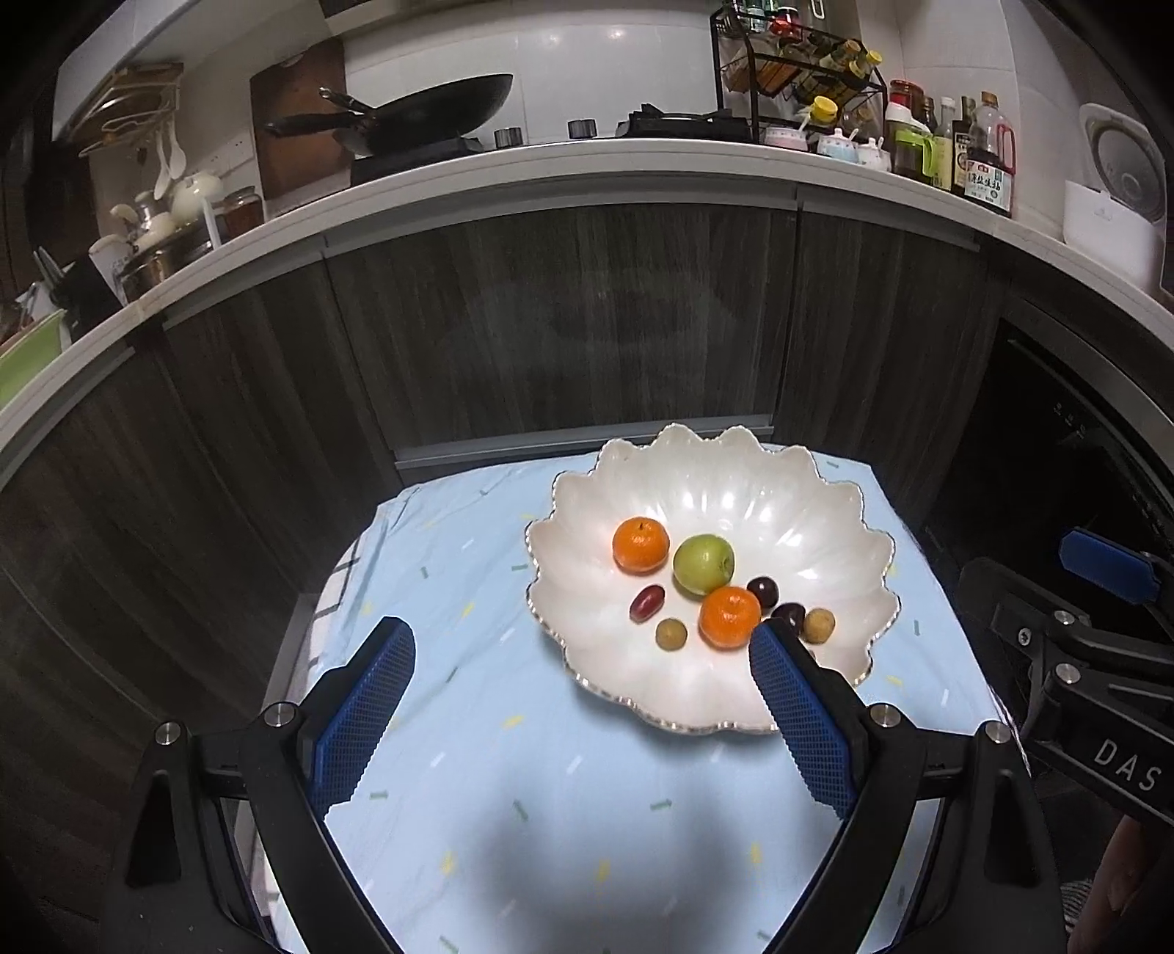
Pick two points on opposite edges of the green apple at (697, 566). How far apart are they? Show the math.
Actual size ≈ 5.0 cm
Opposite edges: (675, 578), (731, 549)
Apparent size = √((731 - 675)² + (578 - 549)²) = 63 px
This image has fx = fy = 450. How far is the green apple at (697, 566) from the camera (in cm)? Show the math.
Distance from the camera = focal length × actual size / apparent size = 450 × 5.0 / 63 = 35.7 cm
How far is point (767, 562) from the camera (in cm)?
37.8
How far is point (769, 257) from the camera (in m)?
0.48
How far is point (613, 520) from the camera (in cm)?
40.5
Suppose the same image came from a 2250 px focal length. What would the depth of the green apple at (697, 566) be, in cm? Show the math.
Distance from the camera = focal length × actual size / apparent size = 2250 × 5.0 / 63 = 178.6 cm
